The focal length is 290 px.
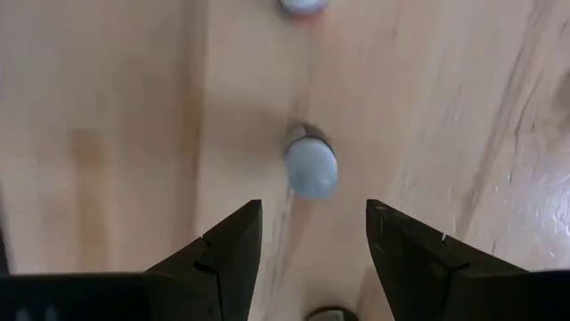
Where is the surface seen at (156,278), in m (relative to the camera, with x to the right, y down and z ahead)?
(-0.017, 0.015, 0.037)

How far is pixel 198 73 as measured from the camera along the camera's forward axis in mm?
119

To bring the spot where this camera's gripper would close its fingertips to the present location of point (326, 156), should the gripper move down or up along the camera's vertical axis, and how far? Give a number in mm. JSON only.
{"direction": "up", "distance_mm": 20}

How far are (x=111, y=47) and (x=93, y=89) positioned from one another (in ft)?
0.065

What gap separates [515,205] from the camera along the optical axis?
136 mm

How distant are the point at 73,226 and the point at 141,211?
36 millimetres

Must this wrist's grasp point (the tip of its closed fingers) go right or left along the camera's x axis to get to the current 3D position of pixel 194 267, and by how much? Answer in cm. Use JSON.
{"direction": "left", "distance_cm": 3.0}

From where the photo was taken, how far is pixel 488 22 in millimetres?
113

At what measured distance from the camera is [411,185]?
13.3cm

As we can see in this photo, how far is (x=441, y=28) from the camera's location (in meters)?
0.114

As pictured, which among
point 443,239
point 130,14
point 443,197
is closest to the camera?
point 443,239

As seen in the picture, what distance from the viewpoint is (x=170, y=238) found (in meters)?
0.143

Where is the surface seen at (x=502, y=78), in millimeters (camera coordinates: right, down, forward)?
(89, -35, 119)

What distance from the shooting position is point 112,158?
0.429ft

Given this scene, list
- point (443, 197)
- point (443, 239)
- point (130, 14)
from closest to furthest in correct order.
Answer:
point (443, 239) < point (130, 14) < point (443, 197)

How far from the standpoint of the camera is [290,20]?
0.371ft

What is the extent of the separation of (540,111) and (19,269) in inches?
10.25

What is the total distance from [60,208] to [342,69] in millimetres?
147

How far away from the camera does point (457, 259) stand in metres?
0.062

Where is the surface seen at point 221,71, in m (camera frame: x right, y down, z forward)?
(-0.028, -0.037, 0.119)

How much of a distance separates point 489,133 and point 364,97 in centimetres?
5.8

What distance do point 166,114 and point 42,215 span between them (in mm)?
83

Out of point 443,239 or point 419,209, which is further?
point 419,209

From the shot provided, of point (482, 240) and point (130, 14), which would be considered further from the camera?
point (482, 240)

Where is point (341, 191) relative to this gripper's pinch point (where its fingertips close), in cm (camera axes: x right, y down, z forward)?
(1.4, -0.5, 2.5)

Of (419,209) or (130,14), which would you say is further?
(419,209)

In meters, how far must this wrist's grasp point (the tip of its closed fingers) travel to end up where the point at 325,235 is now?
0.038
